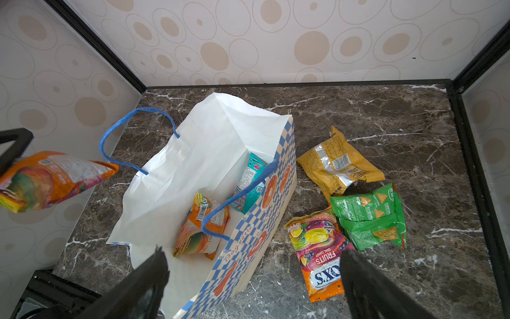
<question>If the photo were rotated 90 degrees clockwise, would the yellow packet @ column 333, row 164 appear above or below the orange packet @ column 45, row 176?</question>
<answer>below</answer>
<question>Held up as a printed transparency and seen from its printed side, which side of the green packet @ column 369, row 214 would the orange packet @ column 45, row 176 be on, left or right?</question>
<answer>left</answer>
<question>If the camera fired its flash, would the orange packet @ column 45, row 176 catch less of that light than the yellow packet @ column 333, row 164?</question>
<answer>no</answer>
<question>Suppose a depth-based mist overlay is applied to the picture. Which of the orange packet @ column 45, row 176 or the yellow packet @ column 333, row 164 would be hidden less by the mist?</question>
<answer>the orange packet</answer>
